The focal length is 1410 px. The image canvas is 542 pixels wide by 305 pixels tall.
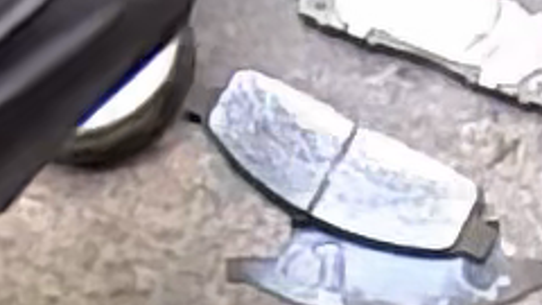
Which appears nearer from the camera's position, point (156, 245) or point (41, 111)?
point (41, 111)

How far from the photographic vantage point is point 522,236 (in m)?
0.623

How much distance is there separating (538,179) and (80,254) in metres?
0.209

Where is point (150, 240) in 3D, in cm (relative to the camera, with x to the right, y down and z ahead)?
(-5.4, 4.0, 63.7)

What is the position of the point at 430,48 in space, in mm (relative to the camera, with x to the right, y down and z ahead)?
(73, -48, 647)

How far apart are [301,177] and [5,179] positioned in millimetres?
236

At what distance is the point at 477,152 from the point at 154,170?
0.483 feet

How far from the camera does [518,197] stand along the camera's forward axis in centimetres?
62.9

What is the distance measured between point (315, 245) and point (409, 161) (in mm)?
57

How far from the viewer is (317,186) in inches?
24.81

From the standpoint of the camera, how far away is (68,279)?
2.081ft

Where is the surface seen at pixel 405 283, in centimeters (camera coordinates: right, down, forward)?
(5.9, 5.8, 61.9)

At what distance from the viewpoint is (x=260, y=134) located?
63.8cm

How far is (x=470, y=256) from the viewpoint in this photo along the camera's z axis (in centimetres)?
61.8

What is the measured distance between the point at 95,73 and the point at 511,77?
280 millimetres

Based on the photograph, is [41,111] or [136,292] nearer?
[41,111]

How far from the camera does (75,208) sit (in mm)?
645

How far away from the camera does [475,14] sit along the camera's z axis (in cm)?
64.5

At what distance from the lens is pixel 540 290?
0.613 meters

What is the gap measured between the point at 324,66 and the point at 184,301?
0.421ft
